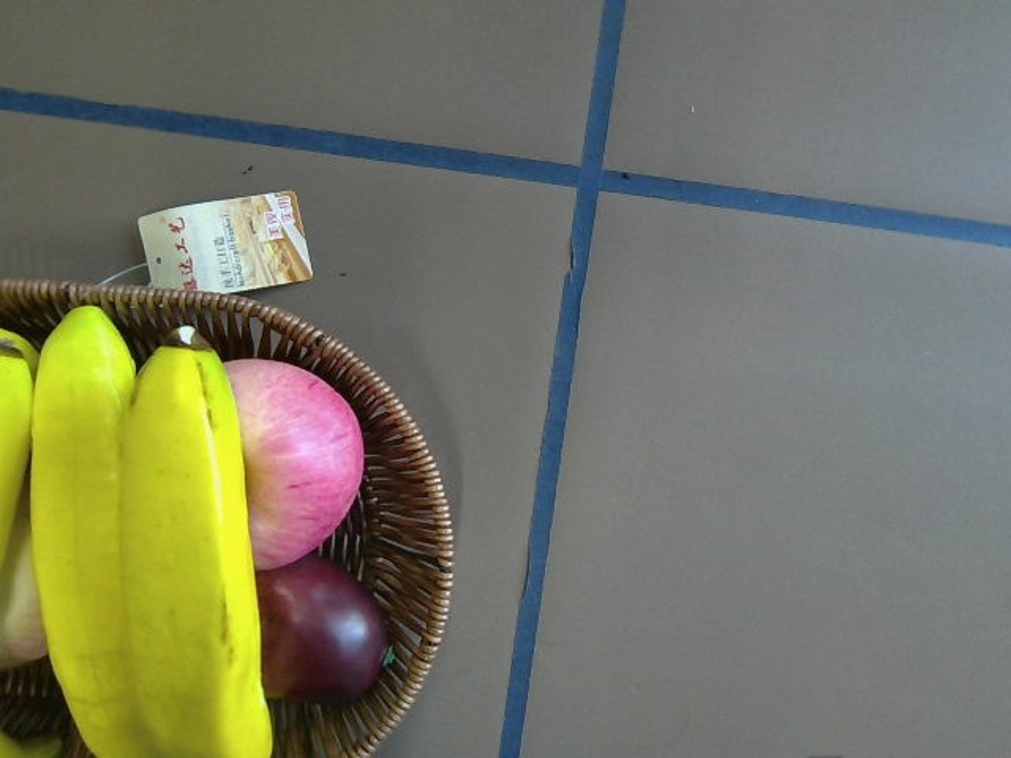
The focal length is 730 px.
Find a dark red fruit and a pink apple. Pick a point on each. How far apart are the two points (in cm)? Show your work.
Dark red fruit: pixel (316, 632), depth ≈ 29.3 cm
Pink apple: pixel (294, 460), depth ≈ 26.7 cm
Gap in the image plane ≈ 7.2 cm
Depth gap = 29.3 − 26.7 = 2.6 cm
Straight-line distance = √(gap in the image plane² + depth gap²) = √(7.2² + 2.6²) = 7.7 cm
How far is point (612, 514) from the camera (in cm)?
35.5
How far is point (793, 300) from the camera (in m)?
0.350
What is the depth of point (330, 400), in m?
0.288
